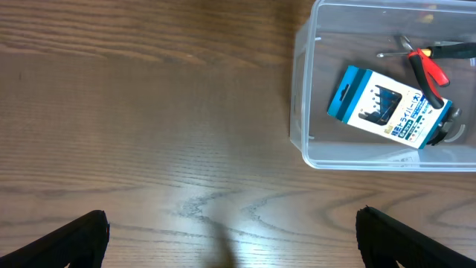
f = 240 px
What's the horizontal offset of the container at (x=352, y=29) from the tool tip in this view? In inches, please. No need to be exact.
=> 6 in to the right.
vertical offset, wrist-cam image, gripper line to the container
In inches, please. No need to be exact.
=> 2 in up.
How much approach distance remains between the fingertips and the container? In inches, please. No need to be exact.
=> 12 in.
